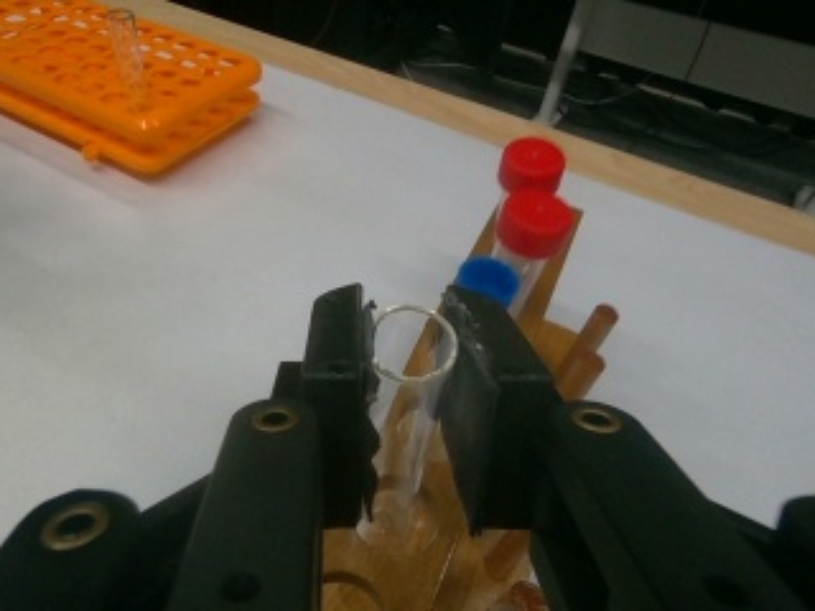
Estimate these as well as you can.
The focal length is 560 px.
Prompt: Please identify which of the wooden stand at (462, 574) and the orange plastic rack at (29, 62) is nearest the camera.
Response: the wooden stand

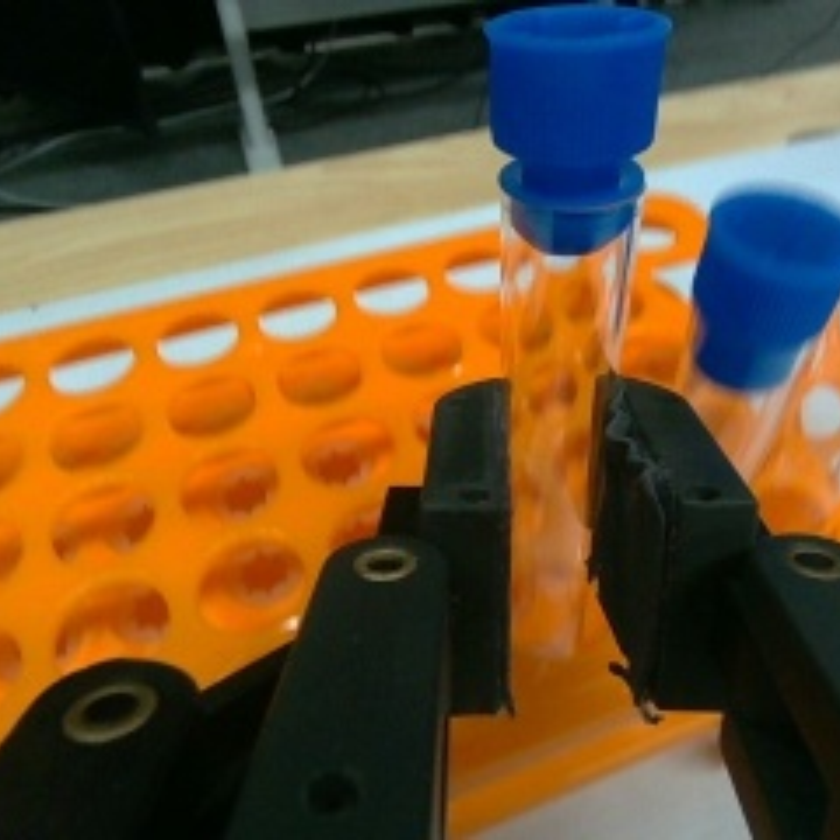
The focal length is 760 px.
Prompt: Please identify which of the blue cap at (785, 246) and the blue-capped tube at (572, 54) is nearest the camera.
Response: the blue-capped tube

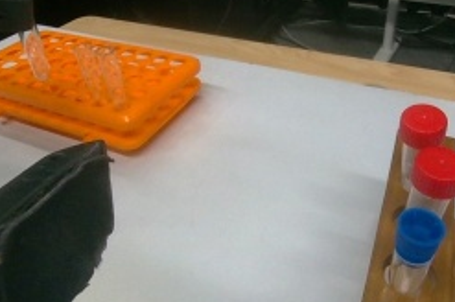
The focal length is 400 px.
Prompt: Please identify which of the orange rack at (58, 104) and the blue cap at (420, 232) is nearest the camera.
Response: the blue cap

